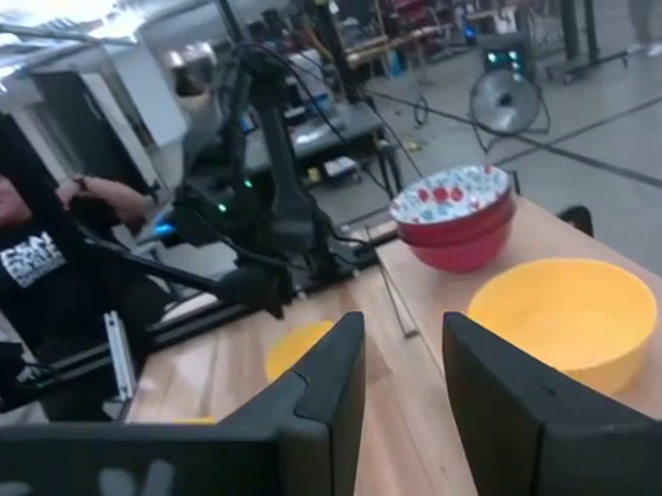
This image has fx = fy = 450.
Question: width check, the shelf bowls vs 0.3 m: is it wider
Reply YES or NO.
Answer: NO.

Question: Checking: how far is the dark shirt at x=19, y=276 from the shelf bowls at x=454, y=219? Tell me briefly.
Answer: My estimate is 0.844 m.

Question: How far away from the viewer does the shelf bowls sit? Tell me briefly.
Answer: I'd estimate 0.392 m.

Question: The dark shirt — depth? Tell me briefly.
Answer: Roughly 0.829 m from the viewpoint.

